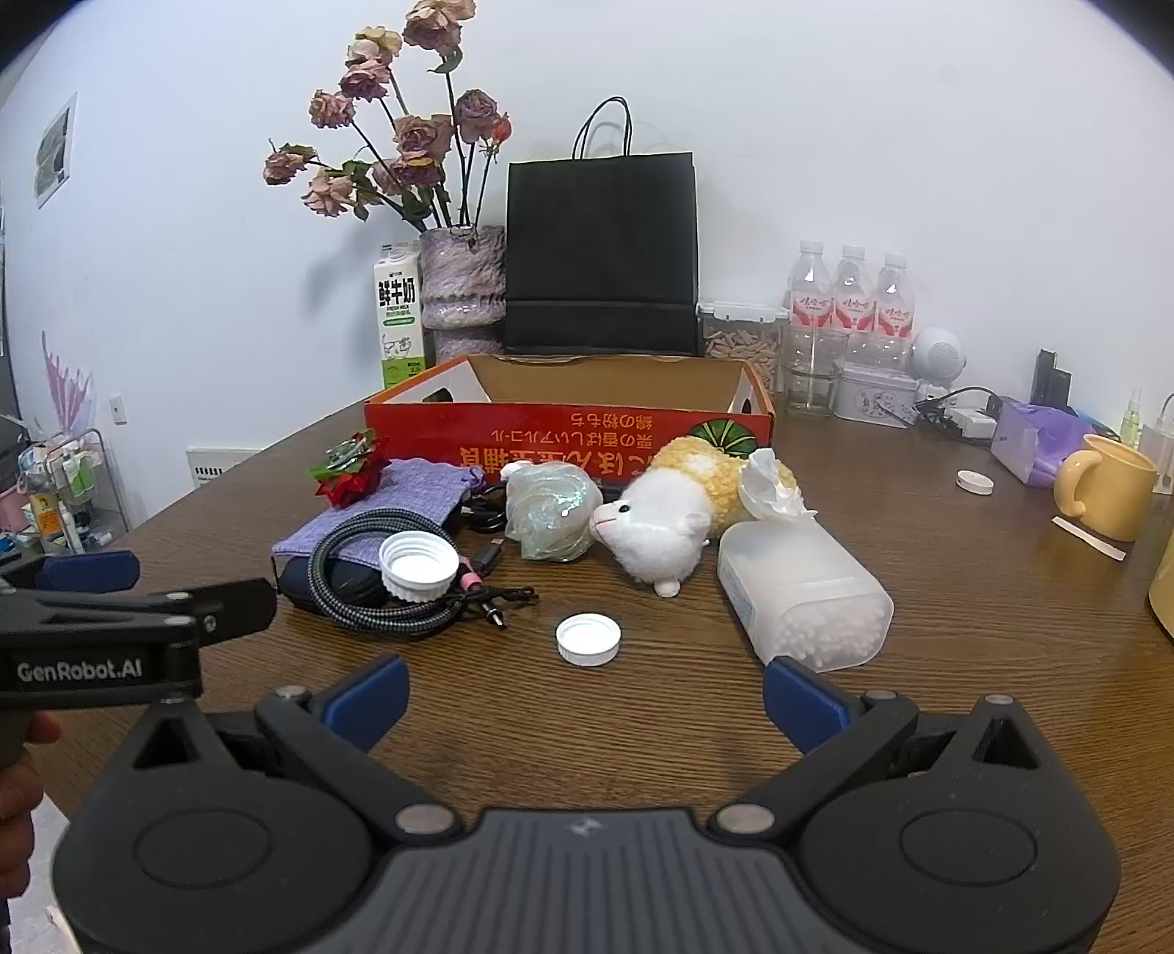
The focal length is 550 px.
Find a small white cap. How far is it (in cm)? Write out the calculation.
Position in the image: (588, 637)
Opposite edges: (557, 640), (619, 640)
Size in pixels = 619 − 557 = 62 px
Real size ≈ 3.0 cm
Depth = focal length × real size / size in pixels = 550 × 3.0 / 62 = 26.6 cm
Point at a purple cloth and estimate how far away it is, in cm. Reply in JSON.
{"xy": [425, 488], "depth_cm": 36.0}
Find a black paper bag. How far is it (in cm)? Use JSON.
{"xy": [601, 236], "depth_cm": 63.3}
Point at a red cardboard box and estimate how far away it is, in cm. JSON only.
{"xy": [601, 415], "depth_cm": 38.0}
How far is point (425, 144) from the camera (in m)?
0.529
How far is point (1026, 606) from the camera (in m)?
0.271
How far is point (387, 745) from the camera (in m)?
0.206
